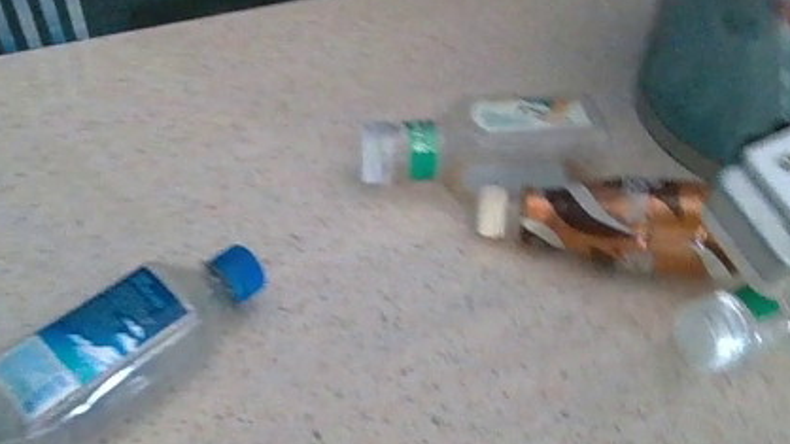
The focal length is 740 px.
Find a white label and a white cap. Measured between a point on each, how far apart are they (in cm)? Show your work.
White label: at (498, 116), depth ≈ 47.5 cm
White cap: at (494, 201), depth ≈ 46.7 cm
Difference across the image ≈ 5.6 cm
Depth difference = 47.5 − 46.7 = 0.8 cm
Distance = √(difference across the image² + depth difference²) = √(5.6² + 0.8²) = 5.7 cm
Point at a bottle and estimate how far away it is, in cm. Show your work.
Position in the image: (48, 392)
Edges: (84, 302), (140, 396)
Apparent size = √((140 − 84)² + (396 − 302)²) = 109 px
Physical size ≈ 5.4 cm
Distance from the camera = focal length × physical size ÷ apparent size = 740 × 5.4 ÷ 109 = 36.7 cm
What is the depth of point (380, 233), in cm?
48.3
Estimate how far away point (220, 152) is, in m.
0.522
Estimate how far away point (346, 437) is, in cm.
38.9
